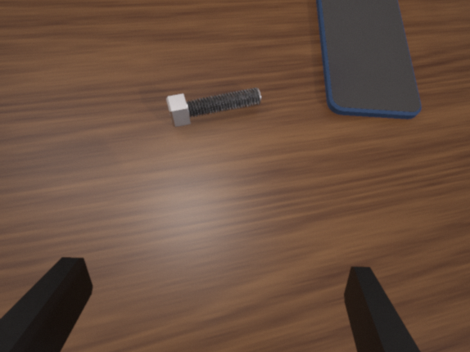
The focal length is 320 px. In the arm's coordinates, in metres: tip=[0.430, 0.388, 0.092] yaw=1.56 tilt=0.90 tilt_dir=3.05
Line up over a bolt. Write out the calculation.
Bolt: at (210, 105)
Where the gripper would land if it went straight down: (217, 288)
Offset right in the image ~ -0.013 m
Offset up in the image ~ 0.112 m
Image right, in the arm's axes = (cos(yaw), sin(yaw)) = (cos(1.56), sin(1.56)) = (0.011, 1.000)
Image up, in the arm's axes = (-sin(yaw), cos(yaw)) = (-1.000, 0.011)
Move = offset right * image right + offset up * image up = -0.013 * (0.011, 1.000) + 0.112 * (-1.000, 0.011) = (-0.112, -0.012) m
Goal = tip + move = (0.430, 0.388) + (-0.112, -0.012) = (0.318, 0.376) m
Length of the move = sqrt((-0.112)**2 + (-0.012)**2) = 0.113 m
Lined up before the move (within 0.02 m)? 0.113 >= 0.02, so no
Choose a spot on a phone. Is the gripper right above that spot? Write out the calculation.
Phone: at (366, 55)
Where the gripper would land if it went straight down: (217, 288)
Offset right in the image ~ 0.101 m
Offset up in the image ~ 0.175 m
Image right, in the arm's axes = (cos(yaw), sin(yaw)) = (cos(1.56), sin(1.56)) = (0.011, 1.000)
Image up, in the arm's axes = (-sin(yaw), cos(yaw)) = (-1.000, 0.011)
Move = offset right * image right + offset up * image up = 0.101 * (0.011, 1.000) + 0.175 * (-1.000, 0.011) = (-0.174, 0.103) m
Goal = tip + move = (0.430, 0.388) + (-0.174, 0.103) = (0.256, 0.491) m
Length of the move = sqrt((-0.174)**2 + 0.103**2) = 0.202 m
Lined up (within 0.02 m)? 0.202 >= 0.02, so no
